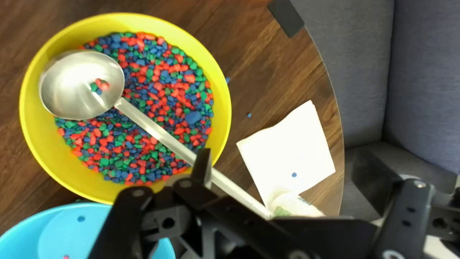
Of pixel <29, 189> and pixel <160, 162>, pixel <160, 162> is higher.
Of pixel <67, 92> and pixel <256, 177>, pixel <256, 177> is lower.
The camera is 0.31 metres above the table.
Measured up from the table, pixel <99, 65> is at 0.04 metres.
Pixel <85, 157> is 0.04 metres above the table.
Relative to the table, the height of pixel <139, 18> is 0.06 metres.
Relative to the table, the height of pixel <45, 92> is 0.06 metres.
